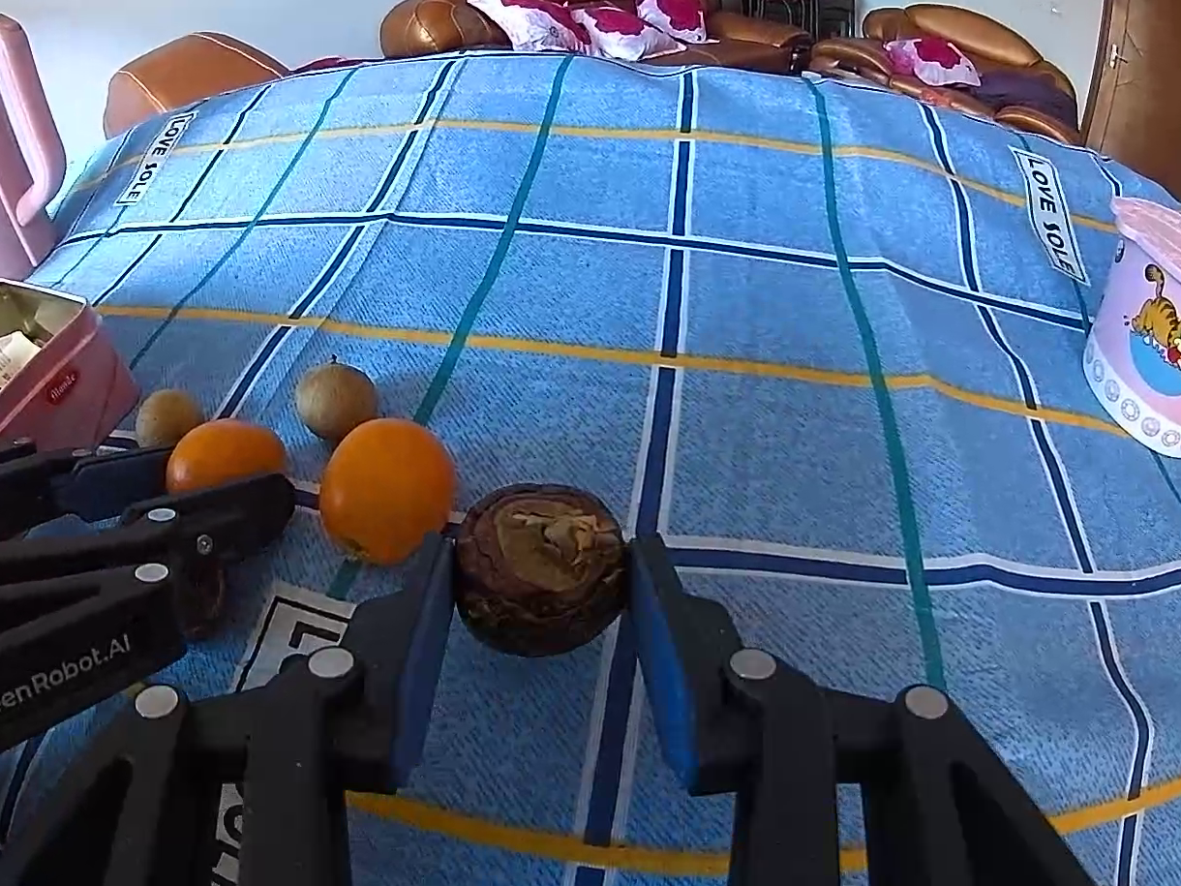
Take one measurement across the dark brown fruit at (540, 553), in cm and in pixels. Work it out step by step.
True size ≈ 3.4 cm
Endpoints: (540, 485), (540, 655)
Size in pixels = 655 − 485 = 170 px
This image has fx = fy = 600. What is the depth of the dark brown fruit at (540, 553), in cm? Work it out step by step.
Depth = focal length × true size ÷ size in pixels = 600 × 3.4 ÷ 170 = 12.0 cm
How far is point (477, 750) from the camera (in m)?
0.116
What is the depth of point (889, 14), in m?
2.526
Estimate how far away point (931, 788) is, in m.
0.045
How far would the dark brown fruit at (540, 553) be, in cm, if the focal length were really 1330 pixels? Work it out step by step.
Depth = focal length × true size ÷ size in pixels = 1330 × 3.4 ÷ 170 = 26.6 cm
